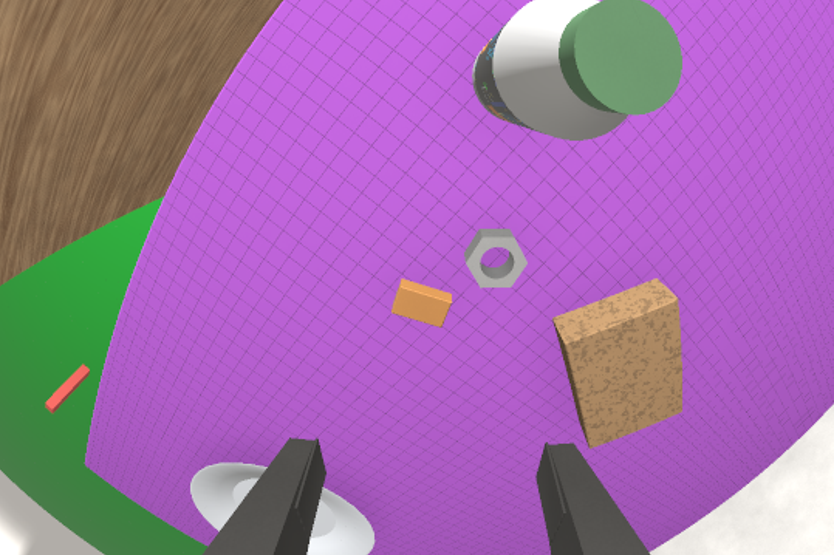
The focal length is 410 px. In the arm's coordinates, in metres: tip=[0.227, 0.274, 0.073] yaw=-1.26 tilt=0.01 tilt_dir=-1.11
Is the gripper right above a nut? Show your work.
Nut: at (499, 272)
Going straight down, the gripper lands at: (433, 249)
Gap right in the image ≈ 0.041 m
Gap up in the image ≈ -0.011 m
Image right, in the arm's axes = (cos(yaw), sin(yaw)) = (cos(-1.26), sin(-1.26)) = (0.306, -0.952)
Image up, in the arm's axes = (-sin(yaw), cos(yaw)) = (0.952, 0.306)
Move = gap right × image right + gap up × image up = 0.041 × (0.306, -0.952) + (-0.011) × (0.952, 0.306) = (0.002, -0.042) m
New position = tip + move = (0.227, 0.274) + (0.002, -0.042) = (0.229, 0.232) m
Length of the move = √(0.002² + (-0.042)²) = 0.042 m
Lined up (within 0.02 m)? 0.042 ≥ 0.02, so no
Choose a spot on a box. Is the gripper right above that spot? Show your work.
Box: at (624, 360)
Going straight down, the gripper lands at: (433, 249)
Gap right in the image ≈ 0.128 m
Gap up in the image ≈ -0.063 m
Image right, in the arm's axes = (cos(yaw), sin(yaw)) = (cos(-1.26), sin(-1.26)) = (0.306, -0.952)
Image up, in the arm's axes = (-sin(yaw), cos(yaw)) = (0.952, 0.306)
Move = gap right × image right + gap up × image up = 0.128 × (0.306, -0.952) + (-0.063) × (0.952, 0.306) = (-0.021, -0.141) m
New position = tip + move = (0.227, 0.274) + (-0.021, -0.141) = (0.206, 0.133) m
Length of the move = √((-0.021)² + (-0.141)²) = 0.143 m
Lined up (within 0.02 m)? 0.143 ≥ 0.02, so no
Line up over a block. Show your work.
Block: at (421, 303)
Going straight down, the gripper lands at: (433, 249)
Gap right in the image ≈ -0.007 m
Gap up in the image ≈ -0.031 m
Image right, in the arm's axes = (cos(yaw), sin(yaw)) = (cos(-1.26), sin(-1.26)) = (0.306, -0.952)
Image up, in the arm's axes = (-sin(yaw), cos(yaw)) = (0.952, 0.306)
Move = gap right × image right + gap up × image up = -0.007 × (0.306, -0.952) + (-0.031) × (0.952, 0.306) = (-0.032, -0.003) m
New position = tip + move = (0.227, 0.274) + (-0.032, -0.003) = (0.195, 0.271) m
Length of the move = √((-0.032)² + (-0.003)²) = 0.032 m
Lined up already (within 0.02 m)? 0.032 ≥ 0.02, so no
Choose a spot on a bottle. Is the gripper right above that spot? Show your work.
Bottle: at (594, 62)
Going straight down, the gripper lands at: (433, 249)
Gap right in the image ≈ 0.036 m
Gap up in the image ≈ 0.102 m
Image right, in the arm's axes = (cos(yaw), sin(yaw)) = (cos(-1.26), sin(-1.26)) = (0.306, -0.952)
Image up, in the arm's axes = (-sin(yaw), cos(yaw)) = (0.952, 0.306)
Move = gap right × image right + gap up × image up = 0.036 × (0.306, -0.952) + 0.102 × (0.952, 0.306) = (0.108, -0.003) m
New position = tip + move = (0.227, 0.274) + (0.108, -0.003) = (0.335, 0.271) m
Length of the move = √(0.108² + (-0.003)²) = 0.108 m
Lined up (within 0.02 m)? 0.108 ≥ 0.02, so no
